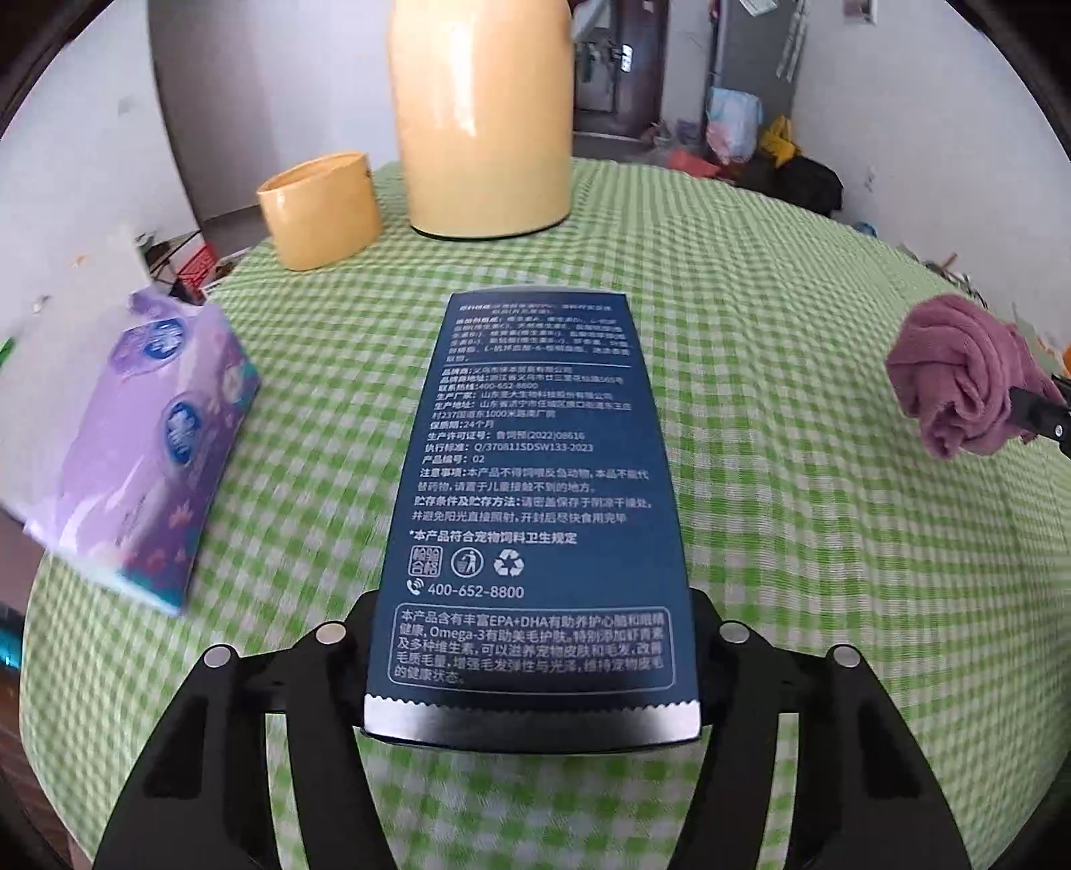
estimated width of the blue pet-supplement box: 2.5 inches
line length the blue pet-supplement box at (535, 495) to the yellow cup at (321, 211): 11.2 inches
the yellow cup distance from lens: 9.4 inches
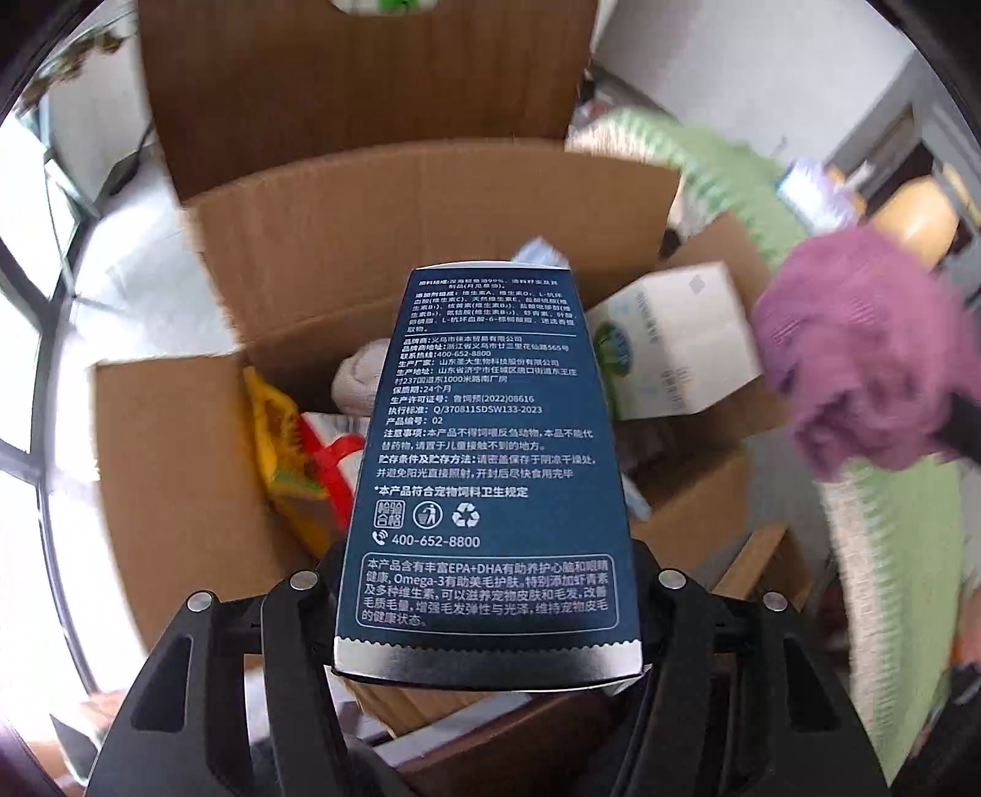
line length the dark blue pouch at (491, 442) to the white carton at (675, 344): 5.3 inches
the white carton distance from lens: 7.0 inches
